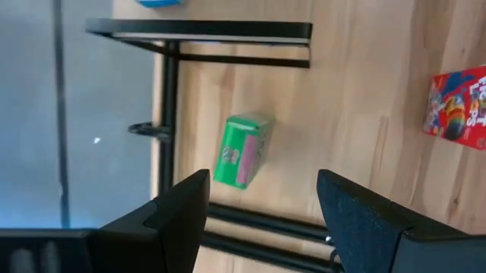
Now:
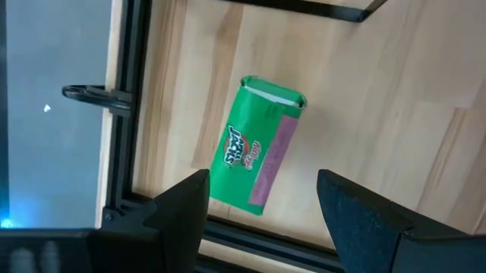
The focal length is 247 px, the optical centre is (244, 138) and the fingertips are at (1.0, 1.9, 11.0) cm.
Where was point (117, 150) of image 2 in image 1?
[163, 166]
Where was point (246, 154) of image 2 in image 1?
[233, 155]
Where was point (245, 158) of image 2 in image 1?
[233, 157]
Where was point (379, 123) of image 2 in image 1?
[332, 131]
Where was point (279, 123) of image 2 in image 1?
[247, 140]
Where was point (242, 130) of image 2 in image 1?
[228, 144]
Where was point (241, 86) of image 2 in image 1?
[228, 121]
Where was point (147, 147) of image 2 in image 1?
[182, 162]
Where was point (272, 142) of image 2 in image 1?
[244, 149]
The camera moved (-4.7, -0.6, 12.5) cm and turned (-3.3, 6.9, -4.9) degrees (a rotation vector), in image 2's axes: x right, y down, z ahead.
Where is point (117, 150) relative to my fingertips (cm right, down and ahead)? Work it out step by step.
In image 1: (163, 166)
Lens distortion: small, but the point shifts too little to triangulate reliably
Depth by eye ≈ 27.2 cm
Right of the camera ≈ -14.2 cm
Down from the camera ≈ 1.3 cm
Offset = (right, down, depth) - fingertips = (-14.2, 1.3, 27.2) - (1.0, 1.9, 11.0) = (-15.2, -0.6, 16.2) cm
Would the fingertips close on that exact spot? no
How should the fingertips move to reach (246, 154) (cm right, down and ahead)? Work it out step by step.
In image 1: (233, 155)
Lens distortion: small
With the camera's turn undone = (233, 155) rotated by (3.3, -6.9, 4.9) degrees = (202, 139)
Disparity in x = 202 - 246 = -44 px
Pixels from centre = 202 - 244 = -42 px
Depth = (focal length · move right - pixels from centre · move ahead) / disparity = (247 · (-4.7) - (-42) · 12.5) / (-44) = (-1160.9 - (-525)) / (-44) = -635.9 / (-44) = 14.5 cm
Right of the camera = (x - centre x) · depth / focal length = (246 - 244) · 14.5 / 247 = 0.1 cm
Down from the camera = (y - centre y) · depth / focal length = (154 - 138) · 14.5 / 247 = 0.9 cm
Offset = (right, down, depth) - fingertips = (0.1, 0.9, 14.5) - (1.0, 1.9, 11.0) = (-0.9, -1.0, 3.5) cm
Would the fingertips close on that exact spot? no
